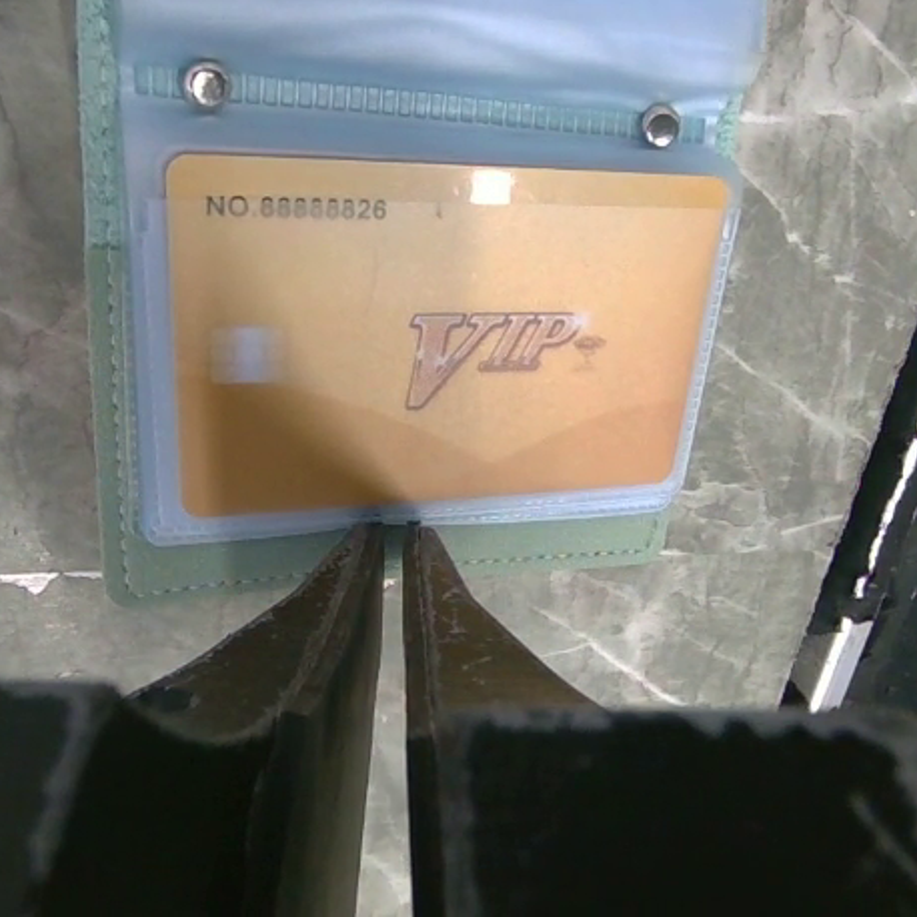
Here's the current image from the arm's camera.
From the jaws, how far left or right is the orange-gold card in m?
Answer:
right by 0.008 m
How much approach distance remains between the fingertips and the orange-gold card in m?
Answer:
0.017 m
